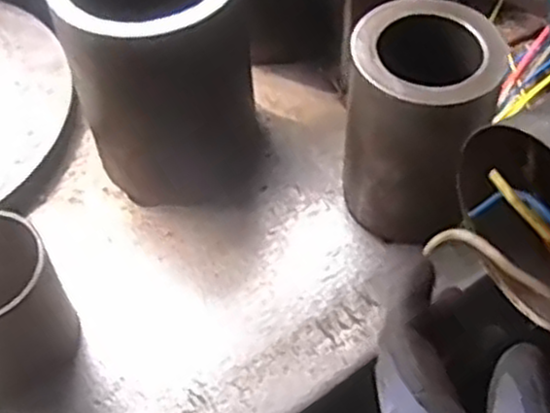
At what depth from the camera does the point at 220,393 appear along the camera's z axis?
0.445 m

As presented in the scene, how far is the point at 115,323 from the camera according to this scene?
1.554 feet

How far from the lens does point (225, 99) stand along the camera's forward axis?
510 millimetres

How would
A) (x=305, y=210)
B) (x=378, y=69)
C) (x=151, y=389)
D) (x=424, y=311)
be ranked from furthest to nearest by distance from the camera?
1. (x=305, y=210)
2. (x=151, y=389)
3. (x=378, y=69)
4. (x=424, y=311)

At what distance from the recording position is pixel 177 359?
0.459 meters

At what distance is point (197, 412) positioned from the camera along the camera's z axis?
43.9 cm

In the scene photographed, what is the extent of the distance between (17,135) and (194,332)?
198 millimetres

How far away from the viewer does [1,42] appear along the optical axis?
0.596 m

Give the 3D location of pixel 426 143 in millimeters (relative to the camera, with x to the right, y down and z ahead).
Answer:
(84, -35, 411)

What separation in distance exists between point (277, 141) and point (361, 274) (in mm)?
123

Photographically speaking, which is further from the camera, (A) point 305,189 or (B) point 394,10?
(A) point 305,189

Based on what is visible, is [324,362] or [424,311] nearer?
[424,311]

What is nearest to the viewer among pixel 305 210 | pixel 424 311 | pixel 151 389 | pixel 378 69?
pixel 424 311

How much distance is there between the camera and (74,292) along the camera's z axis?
486 millimetres

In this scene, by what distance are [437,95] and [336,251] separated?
14.6 centimetres

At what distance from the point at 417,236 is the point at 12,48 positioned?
0.345 meters

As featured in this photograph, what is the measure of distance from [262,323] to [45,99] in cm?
23.8

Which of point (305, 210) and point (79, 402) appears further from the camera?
point (305, 210)

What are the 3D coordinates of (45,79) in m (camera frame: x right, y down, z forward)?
(-0.171, -0.095, 0.572)

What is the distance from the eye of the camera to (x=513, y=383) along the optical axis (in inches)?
12.17

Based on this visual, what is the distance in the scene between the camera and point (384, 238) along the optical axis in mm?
499

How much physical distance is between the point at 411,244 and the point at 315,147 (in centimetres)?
10.7

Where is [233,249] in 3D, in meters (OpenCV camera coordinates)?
(-0.027, 0.028, 0.504)
